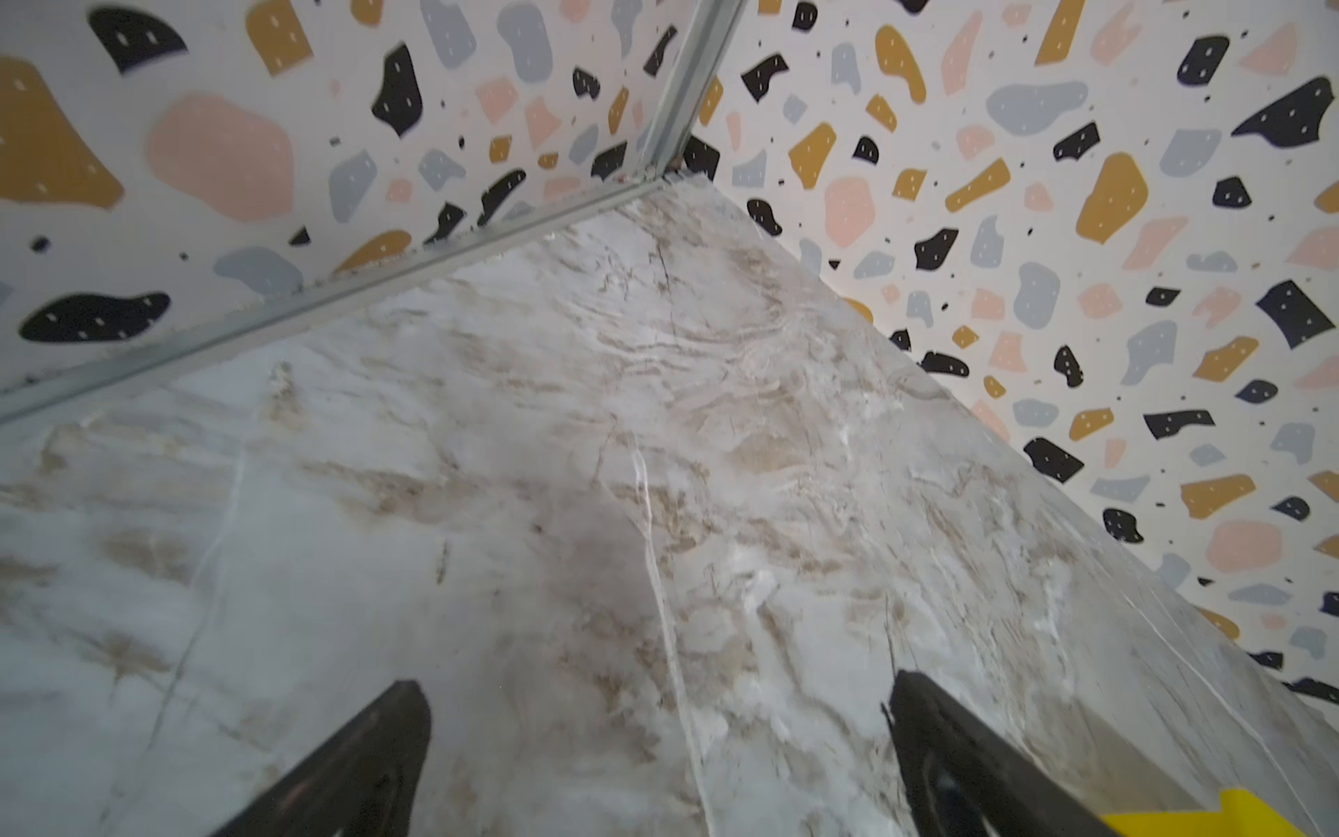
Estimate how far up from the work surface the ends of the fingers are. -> The tips are 106 mm up.
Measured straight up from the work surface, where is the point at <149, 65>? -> It's 66 mm up.
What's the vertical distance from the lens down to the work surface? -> The camera is at 203 mm.
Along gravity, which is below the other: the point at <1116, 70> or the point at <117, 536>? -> The point at <117, 536> is lower.
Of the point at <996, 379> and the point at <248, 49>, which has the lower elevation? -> It's the point at <996, 379>.
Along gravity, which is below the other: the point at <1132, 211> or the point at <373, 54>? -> The point at <373, 54> is lower.
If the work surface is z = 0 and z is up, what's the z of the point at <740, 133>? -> It's 40 mm up.
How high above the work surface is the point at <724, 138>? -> It's 27 mm up.
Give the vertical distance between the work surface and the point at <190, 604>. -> Its height is 0 mm.
